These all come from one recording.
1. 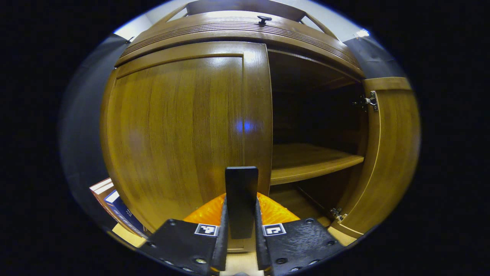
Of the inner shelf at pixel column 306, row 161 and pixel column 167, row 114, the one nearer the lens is pixel column 167, row 114.
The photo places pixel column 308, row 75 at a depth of 22.2 centimetres.
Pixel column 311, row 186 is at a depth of 39.8 centimetres.
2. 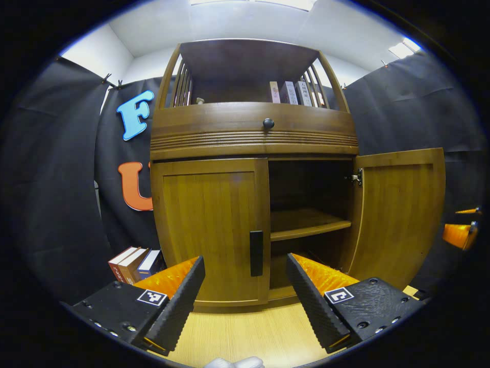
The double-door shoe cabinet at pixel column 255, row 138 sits 34.5 centimetres from the camera.
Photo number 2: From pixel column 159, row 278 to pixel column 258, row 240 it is 29.7 centimetres.
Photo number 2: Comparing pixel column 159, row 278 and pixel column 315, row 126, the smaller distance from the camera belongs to pixel column 159, row 278.
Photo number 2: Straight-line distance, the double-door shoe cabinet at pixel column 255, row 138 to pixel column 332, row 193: 36.4 centimetres.
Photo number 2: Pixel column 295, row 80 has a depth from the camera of 63.7 centimetres.
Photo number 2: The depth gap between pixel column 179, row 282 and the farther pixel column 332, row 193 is 42.3 centimetres.
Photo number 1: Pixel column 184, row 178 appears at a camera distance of 14.1 centimetres.
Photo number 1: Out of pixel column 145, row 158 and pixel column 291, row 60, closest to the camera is pixel column 145, row 158.
